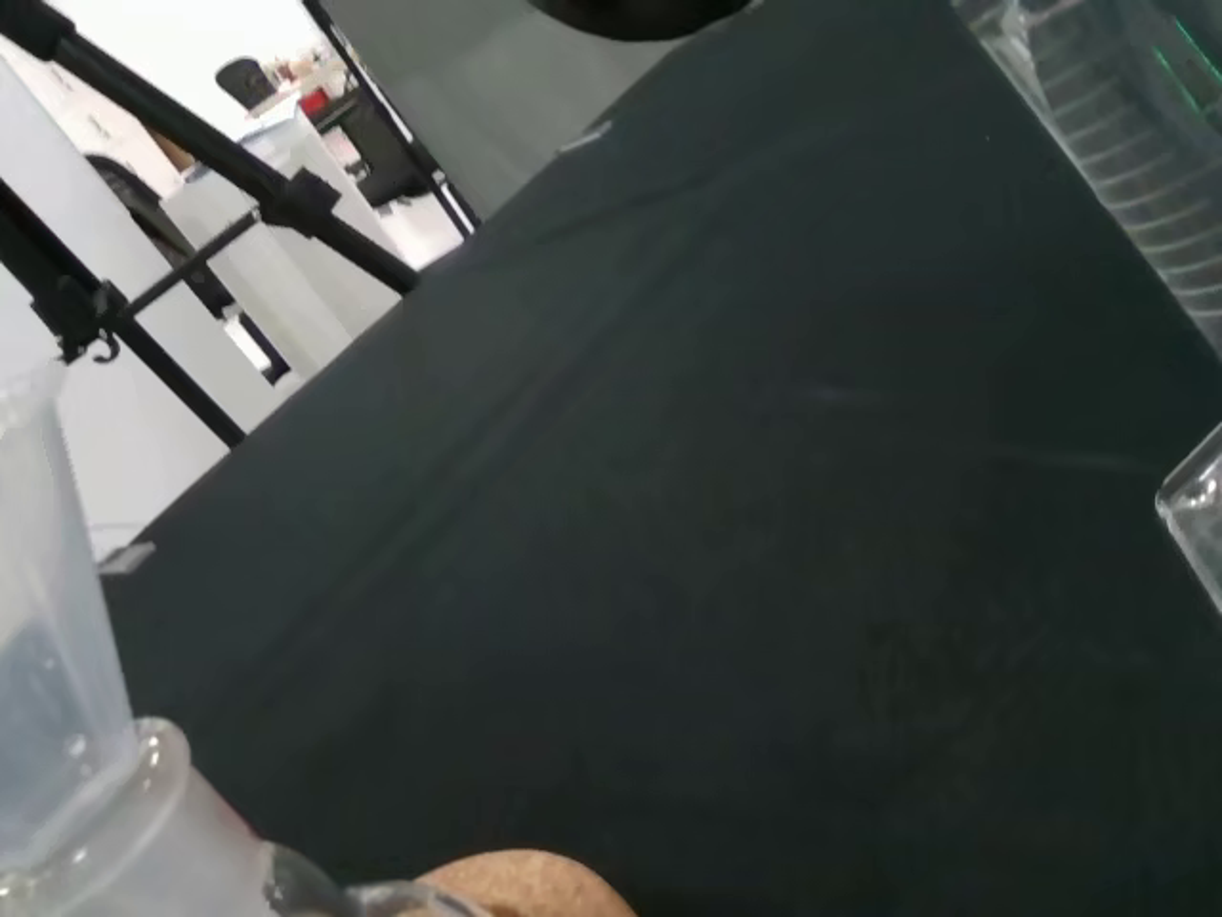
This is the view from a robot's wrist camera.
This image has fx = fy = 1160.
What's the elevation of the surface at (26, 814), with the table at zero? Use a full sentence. The surface at (26, 814) is 9.8 cm above the table.
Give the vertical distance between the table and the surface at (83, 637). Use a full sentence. Relative to the table, the height of the surface at (83, 637) is 10.9 cm.
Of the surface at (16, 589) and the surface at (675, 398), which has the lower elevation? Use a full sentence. Of the surface at (16, 589) and the surface at (675, 398), the surface at (675, 398) is lower.
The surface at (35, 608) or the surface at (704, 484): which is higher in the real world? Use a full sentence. Of the surface at (35, 608) and the surface at (704, 484), the surface at (35, 608) is higher.
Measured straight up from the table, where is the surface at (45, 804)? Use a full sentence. Measured up from the table, the surface at (45, 804) is at 9.8 cm.
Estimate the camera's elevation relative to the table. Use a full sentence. The camera is 14.5 cm above the table.
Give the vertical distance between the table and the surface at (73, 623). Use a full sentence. Relative to the table, the height of the surface at (73, 623) is 11.1 cm.
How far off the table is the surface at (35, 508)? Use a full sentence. Relative to the table, the height of the surface at (35, 508) is 12.3 cm.
